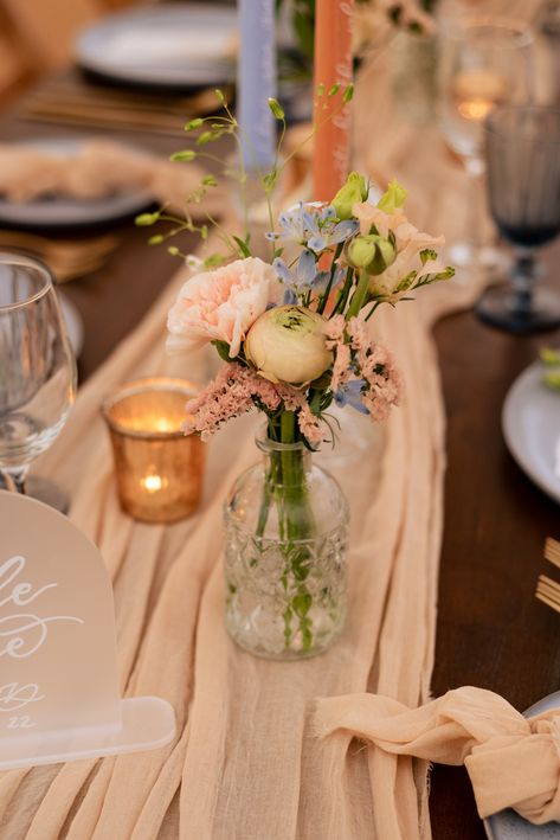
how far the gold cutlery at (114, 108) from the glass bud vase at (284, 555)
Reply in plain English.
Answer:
Around 69.7 cm, point to point.
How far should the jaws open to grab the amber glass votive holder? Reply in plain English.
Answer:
Around 4.9 cm, I'd say.
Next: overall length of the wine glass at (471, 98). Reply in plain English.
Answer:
around 18.4 cm
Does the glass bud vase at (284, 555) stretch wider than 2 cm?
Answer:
yes
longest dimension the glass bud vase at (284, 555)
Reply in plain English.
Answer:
Estimated 10.6 cm.
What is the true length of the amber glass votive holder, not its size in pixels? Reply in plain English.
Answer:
Around 7.9 cm, longest side.
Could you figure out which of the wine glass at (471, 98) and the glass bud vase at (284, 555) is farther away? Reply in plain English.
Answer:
the wine glass
